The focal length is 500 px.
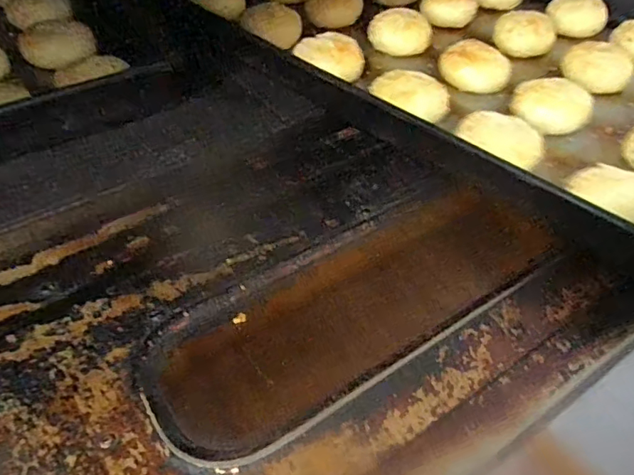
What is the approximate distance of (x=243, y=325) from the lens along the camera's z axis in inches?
11.43

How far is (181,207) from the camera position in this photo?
37.6cm

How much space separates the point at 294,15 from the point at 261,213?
0.261 m

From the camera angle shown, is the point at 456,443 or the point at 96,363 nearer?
the point at 456,443

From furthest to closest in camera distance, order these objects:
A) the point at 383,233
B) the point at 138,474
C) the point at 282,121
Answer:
1. the point at 282,121
2. the point at 383,233
3. the point at 138,474

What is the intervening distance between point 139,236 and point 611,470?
128.4cm

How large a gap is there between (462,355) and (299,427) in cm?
9.7

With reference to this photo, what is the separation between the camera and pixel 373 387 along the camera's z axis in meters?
0.253

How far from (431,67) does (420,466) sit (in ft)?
1.269

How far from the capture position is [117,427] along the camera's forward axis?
249 millimetres

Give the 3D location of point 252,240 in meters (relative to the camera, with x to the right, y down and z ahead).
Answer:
(-0.042, 0.003, 0.343)

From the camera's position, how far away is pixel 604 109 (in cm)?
43.5

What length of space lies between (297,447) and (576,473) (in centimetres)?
129.3

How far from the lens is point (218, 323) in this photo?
0.958 ft

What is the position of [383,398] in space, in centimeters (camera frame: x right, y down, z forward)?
(3.5, 8.4, 25.0)

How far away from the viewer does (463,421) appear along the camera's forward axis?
0.789 ft

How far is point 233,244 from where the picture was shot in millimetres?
342

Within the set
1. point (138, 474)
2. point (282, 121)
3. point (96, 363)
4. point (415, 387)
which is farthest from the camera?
point (282, 121)

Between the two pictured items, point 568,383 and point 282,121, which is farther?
point 282,121

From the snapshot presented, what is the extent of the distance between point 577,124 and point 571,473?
1.167 meters

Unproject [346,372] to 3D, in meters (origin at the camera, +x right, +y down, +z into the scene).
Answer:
(0.017, 0.073, 0.260)

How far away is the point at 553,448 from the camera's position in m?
1.229

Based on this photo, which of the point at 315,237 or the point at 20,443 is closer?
the point at 20,443
